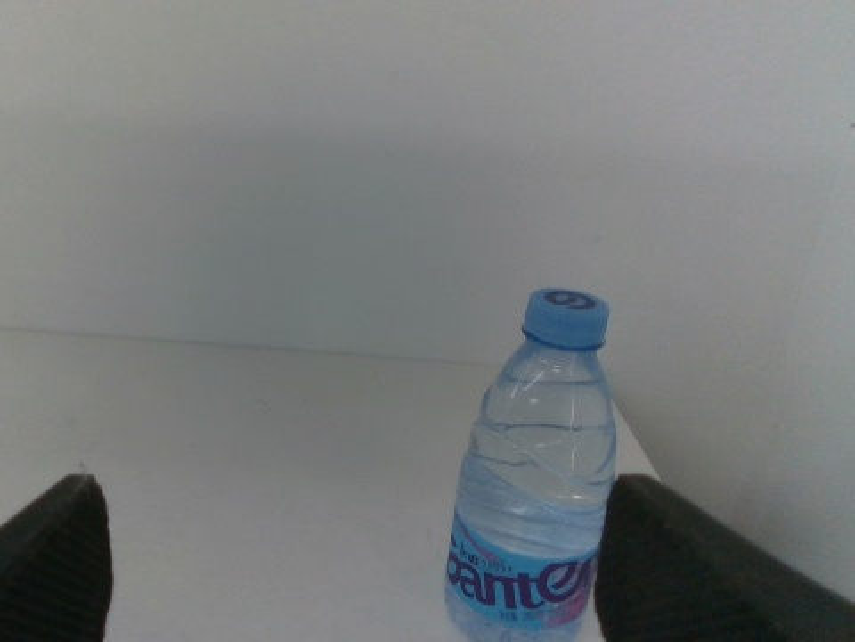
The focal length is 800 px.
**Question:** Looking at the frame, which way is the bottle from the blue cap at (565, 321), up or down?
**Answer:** Down

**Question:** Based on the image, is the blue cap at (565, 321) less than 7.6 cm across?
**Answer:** Yes

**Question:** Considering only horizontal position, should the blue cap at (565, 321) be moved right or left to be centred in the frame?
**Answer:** Left

